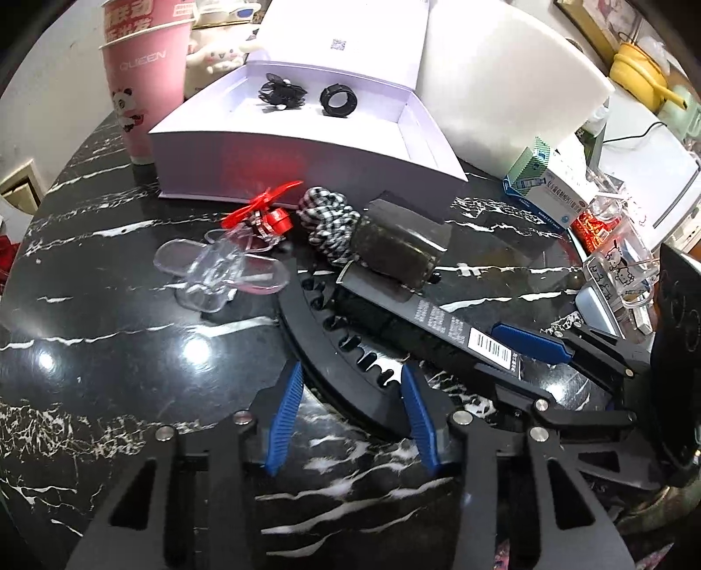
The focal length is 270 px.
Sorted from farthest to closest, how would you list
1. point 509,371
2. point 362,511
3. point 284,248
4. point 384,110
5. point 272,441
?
point 384,110
point 284,248
point 509,371
point 362,511
point 272,441

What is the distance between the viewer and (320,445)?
114mm

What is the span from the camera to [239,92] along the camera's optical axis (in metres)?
0.239

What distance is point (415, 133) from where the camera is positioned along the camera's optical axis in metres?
0.252

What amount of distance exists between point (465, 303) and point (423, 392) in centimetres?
10.7

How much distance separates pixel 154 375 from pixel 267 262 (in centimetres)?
8.6

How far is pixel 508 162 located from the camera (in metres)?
0.293

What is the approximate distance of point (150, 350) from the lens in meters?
0.112

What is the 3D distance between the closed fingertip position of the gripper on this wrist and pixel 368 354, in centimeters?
1.4

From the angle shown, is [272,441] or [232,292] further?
[232,292]

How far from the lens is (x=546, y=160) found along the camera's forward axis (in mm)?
241

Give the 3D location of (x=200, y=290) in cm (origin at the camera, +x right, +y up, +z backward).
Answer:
(-7.3, 0.3, -11.8)

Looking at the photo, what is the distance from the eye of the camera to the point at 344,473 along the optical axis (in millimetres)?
109

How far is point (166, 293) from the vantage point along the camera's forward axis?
0.424 ft

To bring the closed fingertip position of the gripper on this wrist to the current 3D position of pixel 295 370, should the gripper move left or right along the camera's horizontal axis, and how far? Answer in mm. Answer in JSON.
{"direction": "left", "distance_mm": 23}

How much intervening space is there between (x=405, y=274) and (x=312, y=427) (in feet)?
0.287

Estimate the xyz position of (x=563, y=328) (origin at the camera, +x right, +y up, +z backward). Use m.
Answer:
(0.210, -0.031, -0.201)

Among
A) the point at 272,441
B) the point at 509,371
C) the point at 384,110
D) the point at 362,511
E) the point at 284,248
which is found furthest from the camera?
the point at 384,110

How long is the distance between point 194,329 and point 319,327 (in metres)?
0.068

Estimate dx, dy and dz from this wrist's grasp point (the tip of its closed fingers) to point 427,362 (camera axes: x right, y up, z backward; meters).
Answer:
(0.046, -0.003, -0.018)

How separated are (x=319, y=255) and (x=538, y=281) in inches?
8.57

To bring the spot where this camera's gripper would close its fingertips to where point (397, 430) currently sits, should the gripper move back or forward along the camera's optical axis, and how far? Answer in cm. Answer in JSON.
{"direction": "back", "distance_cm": 1.9}

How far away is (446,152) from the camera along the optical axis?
0.188m

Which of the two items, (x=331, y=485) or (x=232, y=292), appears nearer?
(x=331, y=485)

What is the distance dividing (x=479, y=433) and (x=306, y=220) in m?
0.139

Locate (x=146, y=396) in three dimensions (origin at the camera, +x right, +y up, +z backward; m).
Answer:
(-0.102, -0.050, -0.100)

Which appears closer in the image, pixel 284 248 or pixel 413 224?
pixel 413 224
